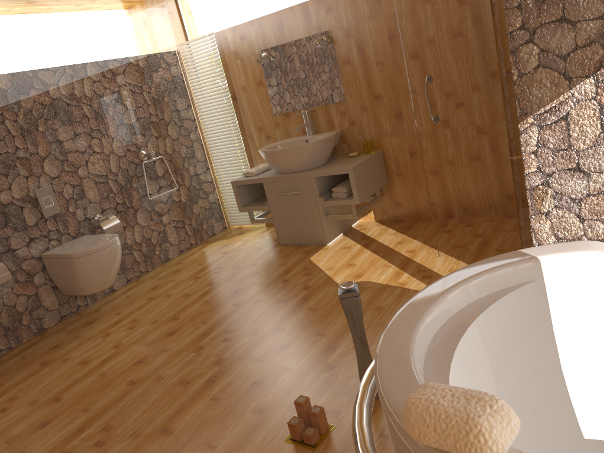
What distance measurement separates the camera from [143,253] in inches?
169

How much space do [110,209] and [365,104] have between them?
213 centimetres

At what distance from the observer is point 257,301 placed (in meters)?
3.25

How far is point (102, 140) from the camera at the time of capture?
4.03 metres

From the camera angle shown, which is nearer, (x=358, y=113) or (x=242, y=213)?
(x=358, y=113)

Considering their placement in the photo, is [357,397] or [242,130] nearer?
[357,397]

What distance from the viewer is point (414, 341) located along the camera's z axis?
1.07 m

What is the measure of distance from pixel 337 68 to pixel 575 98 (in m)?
2.15

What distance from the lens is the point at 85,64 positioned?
12.9ft

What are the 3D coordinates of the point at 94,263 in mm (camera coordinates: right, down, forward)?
(-1360, 241, 3423)

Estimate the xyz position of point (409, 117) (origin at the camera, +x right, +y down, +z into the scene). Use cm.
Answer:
(78, -79, 377)

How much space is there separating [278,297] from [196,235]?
1.81m

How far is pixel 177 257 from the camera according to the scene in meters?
4.60

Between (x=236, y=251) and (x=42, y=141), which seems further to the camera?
(x=236, y=251)

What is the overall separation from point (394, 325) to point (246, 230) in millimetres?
3858

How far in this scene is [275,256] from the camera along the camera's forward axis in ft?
13.1

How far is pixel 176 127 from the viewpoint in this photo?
183 inches

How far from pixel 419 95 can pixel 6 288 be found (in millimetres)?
2776

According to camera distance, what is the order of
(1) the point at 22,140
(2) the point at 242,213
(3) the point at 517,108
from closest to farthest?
(3) the point at 517,108 → (1) the point at 22,140 → (2) the point at 242,213

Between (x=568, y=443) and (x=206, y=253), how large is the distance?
351 cm

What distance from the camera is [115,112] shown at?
414 cm

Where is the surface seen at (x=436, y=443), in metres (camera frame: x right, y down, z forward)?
(0.19, 0.30, 0.73)

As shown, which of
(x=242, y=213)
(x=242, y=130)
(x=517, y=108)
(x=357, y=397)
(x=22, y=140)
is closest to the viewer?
(x=357, y=397)
